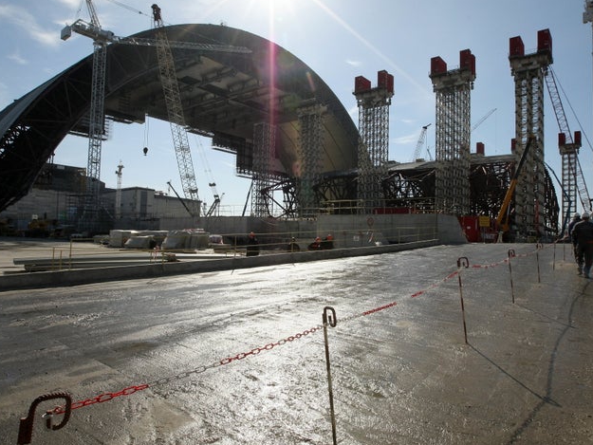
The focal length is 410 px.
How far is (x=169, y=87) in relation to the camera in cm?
5699

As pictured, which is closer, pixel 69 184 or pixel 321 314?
pixel 321 314

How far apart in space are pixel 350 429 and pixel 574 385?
8.68 ft

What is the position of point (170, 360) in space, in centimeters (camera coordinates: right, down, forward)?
(-162, 177, 532)

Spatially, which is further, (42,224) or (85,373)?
(42,224)

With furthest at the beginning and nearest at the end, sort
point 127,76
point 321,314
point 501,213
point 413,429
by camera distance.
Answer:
point 127,76, point 501,213, point 321,314, point 413,429

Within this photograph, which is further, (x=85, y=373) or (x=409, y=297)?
(x=409, y=297)

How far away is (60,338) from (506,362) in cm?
634

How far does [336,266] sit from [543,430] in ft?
43.7

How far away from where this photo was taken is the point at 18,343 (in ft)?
19.9

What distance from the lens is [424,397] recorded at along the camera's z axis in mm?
4081

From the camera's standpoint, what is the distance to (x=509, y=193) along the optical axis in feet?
140

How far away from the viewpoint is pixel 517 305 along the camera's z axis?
8.15 meters

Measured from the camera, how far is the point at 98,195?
5761 cm

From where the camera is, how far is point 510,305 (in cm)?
816

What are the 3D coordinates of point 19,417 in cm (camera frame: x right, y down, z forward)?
(-251, 176, 381)

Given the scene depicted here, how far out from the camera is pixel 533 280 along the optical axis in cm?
1137

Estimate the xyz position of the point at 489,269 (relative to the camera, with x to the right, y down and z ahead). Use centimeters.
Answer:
(670, 165, 1391)

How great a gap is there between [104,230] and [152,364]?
58147mm

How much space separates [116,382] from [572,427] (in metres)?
4.50

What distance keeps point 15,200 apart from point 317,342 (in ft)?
206

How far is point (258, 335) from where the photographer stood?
640cm

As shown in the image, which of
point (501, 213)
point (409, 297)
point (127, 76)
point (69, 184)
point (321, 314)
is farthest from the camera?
point (69, 184)
